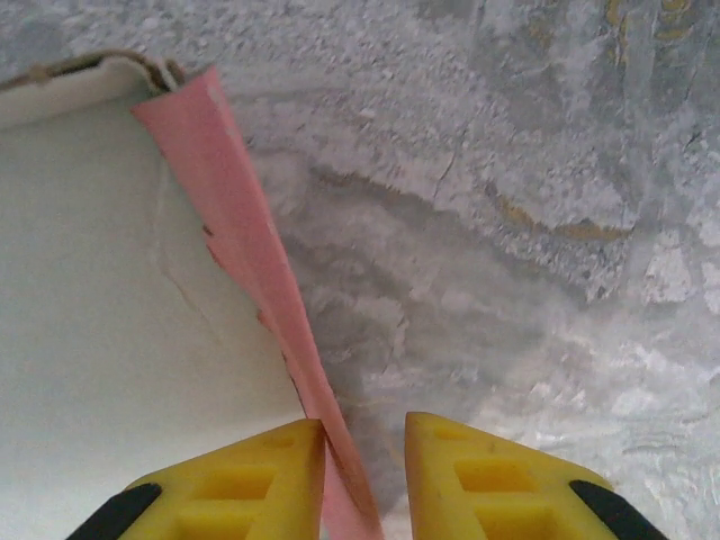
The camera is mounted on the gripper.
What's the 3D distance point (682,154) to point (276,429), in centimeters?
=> approx. 11.3 cm
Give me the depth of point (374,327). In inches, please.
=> approx. 4.4 in
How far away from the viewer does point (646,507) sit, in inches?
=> approx. 5.3 in
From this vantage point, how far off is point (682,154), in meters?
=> approx. 0.106 m
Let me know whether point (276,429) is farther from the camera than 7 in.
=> no
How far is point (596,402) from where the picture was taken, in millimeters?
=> approx. 123 mm
